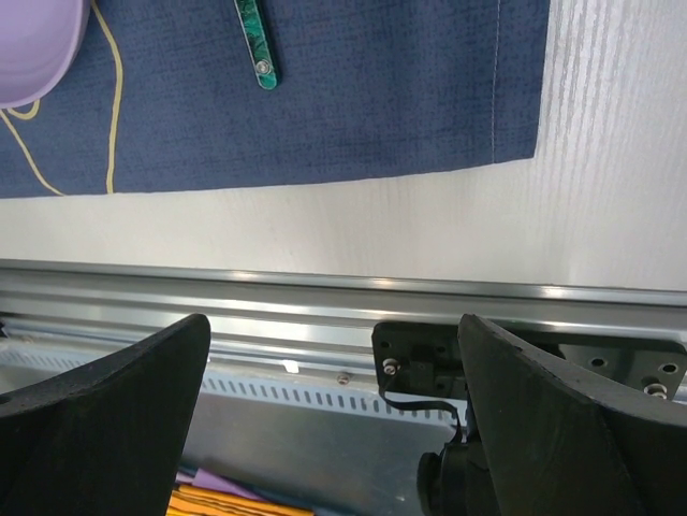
Judging by depth only, is the surface at (x=501, y=230) nearer to the viewer than the surface at (x=436, y=52)? Answer: No.
How far does the surface at (x=206, y=19) lie from the point of view of this shot in inches? Answer: 8.2 in.
Depth reading at the surface at (x=192, y=337) in inches? Answer: 5.2 in.
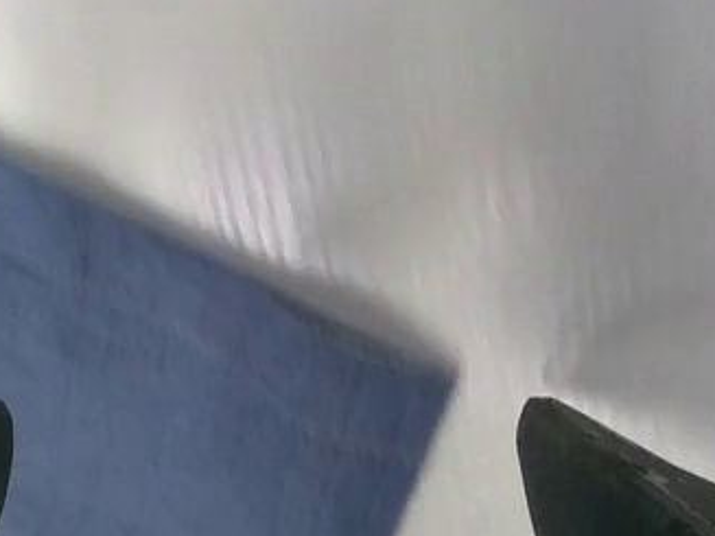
Judging by depth only, is the surface at (x=528, y=329) nearer to the viewer than the surface at (x=670, y=88)? Answer: No.
How far does the surface at (x=499, y=112) lie from the point of view of this shot in inches? Answer: 5.6 in.
Depth reading at the surface at (x=622, y=338) in inches? Answer: 5.7 in.
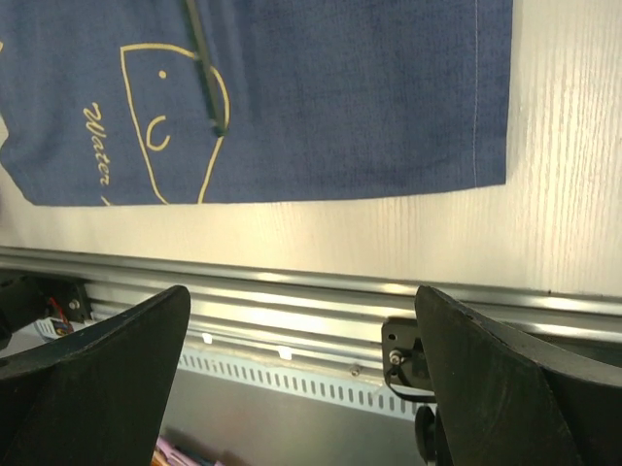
Judging by depth only, is the surface at (x=432, y=449) nearer to the viewer than the surface at (x=335, y=109)? Answer: Yes.
How far does the surface at (x=344, y=368) lie from the point of view of this shot in inches? Answer: 15.1 in.
Depth reading at the surface at (x=549, y=61) in inches? Answer: 9.2 in.
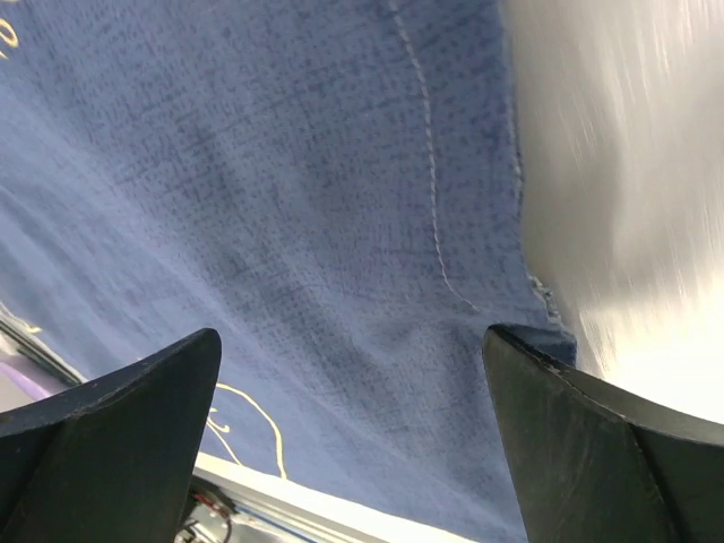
Judging by depth only, is the surface at (x=83, y=88) nearer to the viewer than the surface at (x=701, y=290)? Answer: No.
How far does the surface at (x=205, y=334) lie from the point of view of this shot in inches? Answer: 5.4 in.
Depth reading at the surface at (x=588, y=328) in inches? Answer: 4.9 in.
